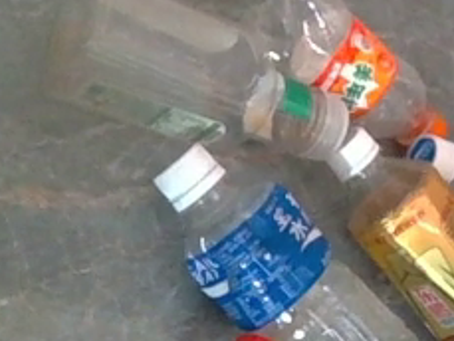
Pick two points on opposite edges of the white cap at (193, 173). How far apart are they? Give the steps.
Real size: about 3.0 cm
Endpoints: (167, 197), (213, 156)
Size in the image = sqrt((213 - 167)^2 + (197 - 156)^2) = 62 px
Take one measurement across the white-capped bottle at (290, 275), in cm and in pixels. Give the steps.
Real size: about 5.9 cm
Endpoints: (236, 323), (327, 244)
Size in the image = sqrt((327 - 236)^2 + (323 - 244)^2) = 121 px
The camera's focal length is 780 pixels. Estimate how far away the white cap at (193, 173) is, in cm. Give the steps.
Distance = focal length * real size / size in the image = 780 * 3.0 / 62 = 37.7 cm
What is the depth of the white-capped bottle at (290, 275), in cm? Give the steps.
Distance = focal length * real size / size in the image = 780 * 5.9 / 121 = 38.0 cm
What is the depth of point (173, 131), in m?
0.40
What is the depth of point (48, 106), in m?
0.39
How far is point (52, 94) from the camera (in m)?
0.39
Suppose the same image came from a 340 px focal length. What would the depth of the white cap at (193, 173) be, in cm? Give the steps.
Distance = focal length * real size / size in the image = 340 * 3.0 / 62 = 16.5 cm
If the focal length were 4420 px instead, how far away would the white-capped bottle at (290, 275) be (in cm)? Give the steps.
Distance = focal length * real size / size in the image = 4420 * 5.9 / 121 = 215.5 cm
